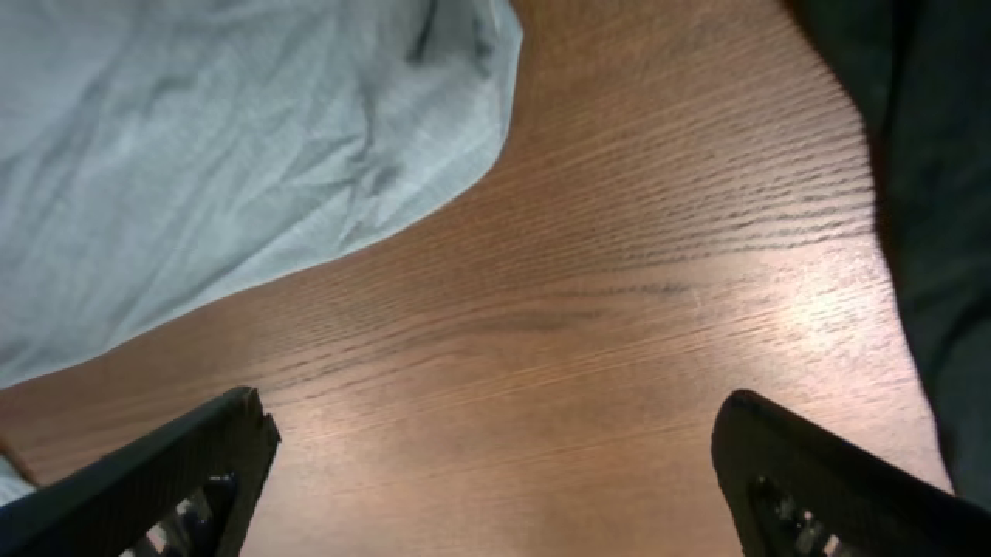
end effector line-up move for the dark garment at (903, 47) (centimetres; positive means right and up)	(+12, +7)
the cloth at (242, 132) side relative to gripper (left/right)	left
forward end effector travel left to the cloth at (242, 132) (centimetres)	12
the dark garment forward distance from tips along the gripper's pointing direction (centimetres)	9
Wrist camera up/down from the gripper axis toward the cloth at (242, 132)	up
